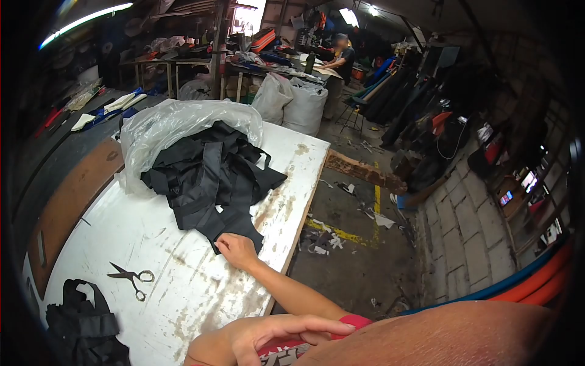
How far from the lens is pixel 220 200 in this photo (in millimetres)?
580

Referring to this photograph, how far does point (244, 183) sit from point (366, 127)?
3032 millimetres

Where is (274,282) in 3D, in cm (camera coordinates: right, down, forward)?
(-5.0, 23.0, 40.7)

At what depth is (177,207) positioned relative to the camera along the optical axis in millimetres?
460

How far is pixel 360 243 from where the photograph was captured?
1530mm

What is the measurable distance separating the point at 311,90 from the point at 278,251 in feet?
5.137

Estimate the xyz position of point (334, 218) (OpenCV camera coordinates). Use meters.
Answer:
(0.356, 0.289, 1.653)

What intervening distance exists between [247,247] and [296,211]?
0.762ft

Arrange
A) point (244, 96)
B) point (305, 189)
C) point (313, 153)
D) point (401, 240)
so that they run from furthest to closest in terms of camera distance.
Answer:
1. point (244, 96)
2. point (401, 240)
3. point (313, 153)
4. point (305, 189)

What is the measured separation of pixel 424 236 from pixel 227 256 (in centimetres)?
189.2

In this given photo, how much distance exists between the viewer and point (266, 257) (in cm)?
50.5

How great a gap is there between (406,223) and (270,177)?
1.740 metres

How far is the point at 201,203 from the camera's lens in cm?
49.8

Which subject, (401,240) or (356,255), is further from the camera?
(401,240)

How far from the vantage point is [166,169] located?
528 millimetres

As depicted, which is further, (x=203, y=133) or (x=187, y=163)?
(x=203, y=133)

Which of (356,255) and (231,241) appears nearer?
(231,241)

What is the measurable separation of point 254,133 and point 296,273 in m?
1.026

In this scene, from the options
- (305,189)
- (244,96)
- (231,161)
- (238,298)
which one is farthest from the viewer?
(244,96)

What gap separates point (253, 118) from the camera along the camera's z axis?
2.384ft

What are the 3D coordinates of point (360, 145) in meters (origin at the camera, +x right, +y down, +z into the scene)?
(0.957, -0.608, 2.617)

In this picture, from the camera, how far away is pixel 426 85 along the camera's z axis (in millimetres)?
1967

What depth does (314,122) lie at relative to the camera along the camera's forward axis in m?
1.638
